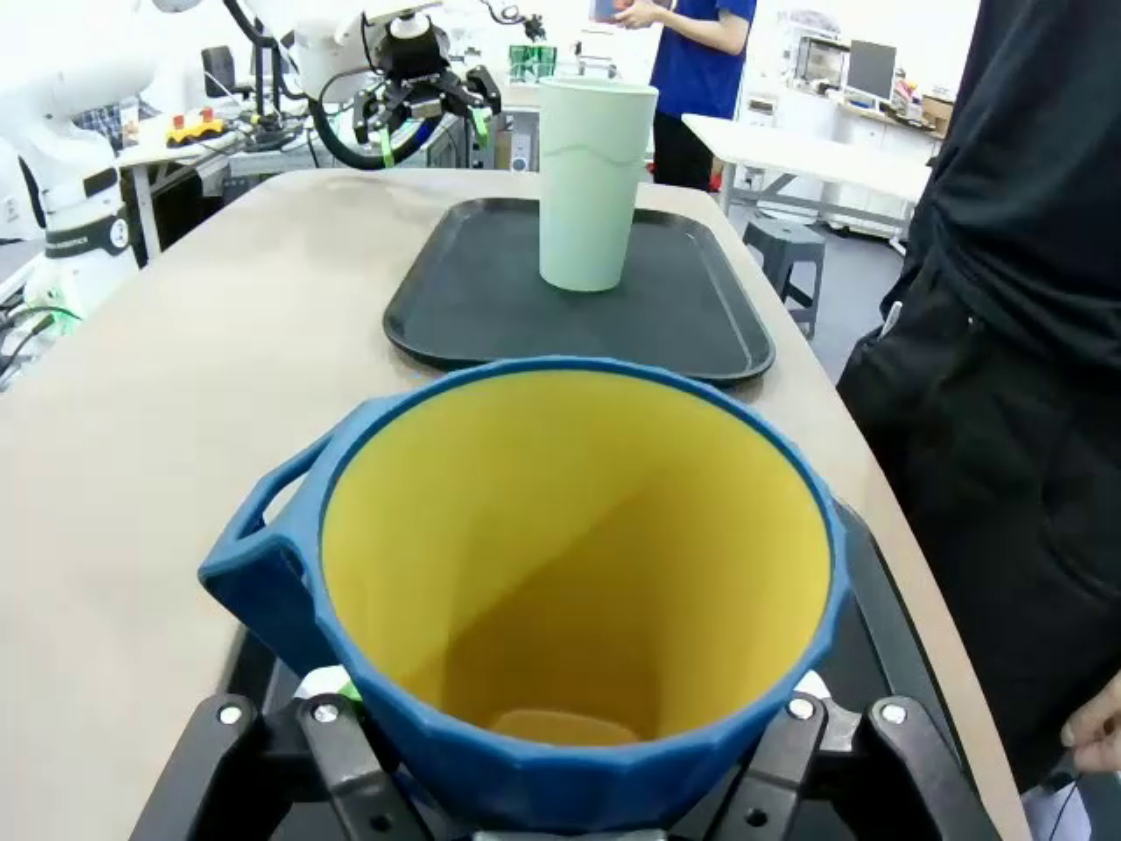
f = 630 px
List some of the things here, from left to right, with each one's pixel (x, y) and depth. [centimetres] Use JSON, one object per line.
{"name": "white table", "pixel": [126, 451], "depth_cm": 30.8}
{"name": "white table", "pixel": [209, 156], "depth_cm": 150.8}
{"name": "black tray", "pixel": [475, 293], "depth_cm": 47.9}
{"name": "light green cup", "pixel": [594, 134], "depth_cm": 40.9}
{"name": "gray stool", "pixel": [782, 244], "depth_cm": 215.7}
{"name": "white table", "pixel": [794, 155], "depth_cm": 119.6}
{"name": "computer monitor", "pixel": [871, 67], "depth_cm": 296.7}
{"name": "black tray", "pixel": [876, 652], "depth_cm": 23.7}
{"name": "cardboard box", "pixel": [937, 113], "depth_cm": 301.5}

